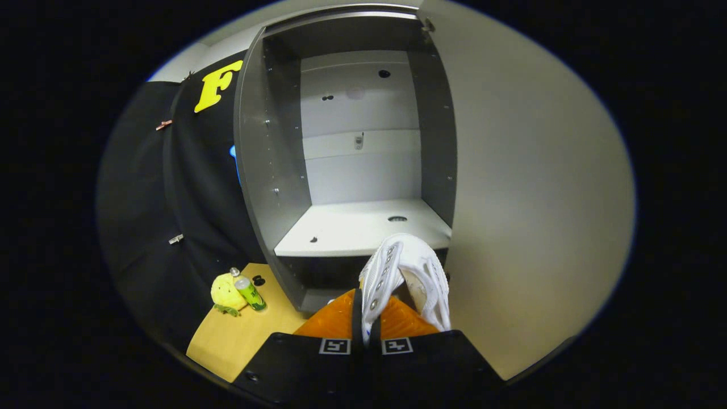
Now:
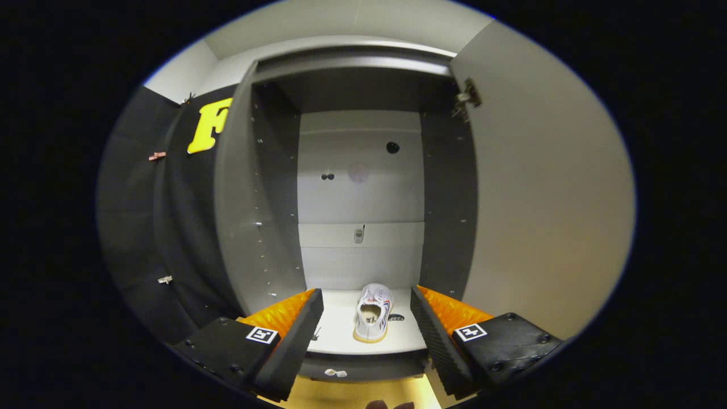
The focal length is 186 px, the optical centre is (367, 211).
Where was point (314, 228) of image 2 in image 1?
[317, 139]
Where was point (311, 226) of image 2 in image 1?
[314, 139]
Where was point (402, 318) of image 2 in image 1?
[404, 219]
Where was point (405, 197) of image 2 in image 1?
[399, 110]
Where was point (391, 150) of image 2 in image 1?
[382, 76]
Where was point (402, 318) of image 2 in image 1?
[405, 219]
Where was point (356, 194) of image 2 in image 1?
[354, 109]
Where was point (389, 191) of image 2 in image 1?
[384, 105]
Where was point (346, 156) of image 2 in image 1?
[342, 80]
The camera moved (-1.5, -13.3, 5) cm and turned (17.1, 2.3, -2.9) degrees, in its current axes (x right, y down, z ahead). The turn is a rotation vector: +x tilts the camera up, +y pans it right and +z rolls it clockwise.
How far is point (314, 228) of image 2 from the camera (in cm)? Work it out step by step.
Match in image 1: (317, 139)
Lens distortion: too large to triangulate
Estimated depth ≈ 47.0 cm
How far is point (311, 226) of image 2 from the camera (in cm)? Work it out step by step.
Match in image 1: (314, 139)
Lens distortion: too large to triangulate
Estimated depth ≈ 46.9 cm
